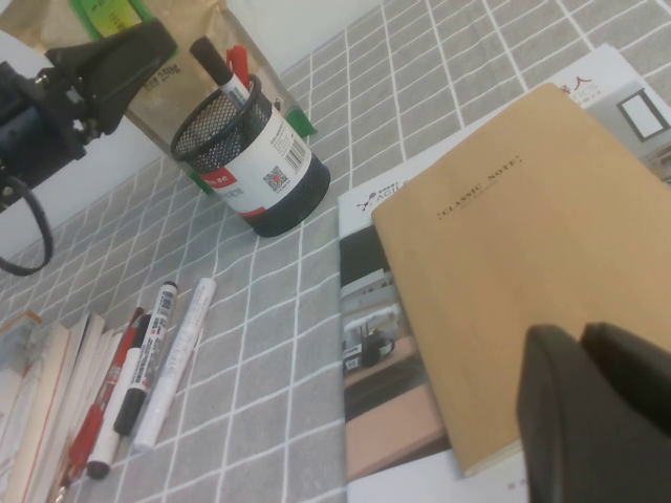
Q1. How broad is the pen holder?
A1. 3.0 in

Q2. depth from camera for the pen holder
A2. 18.5 in

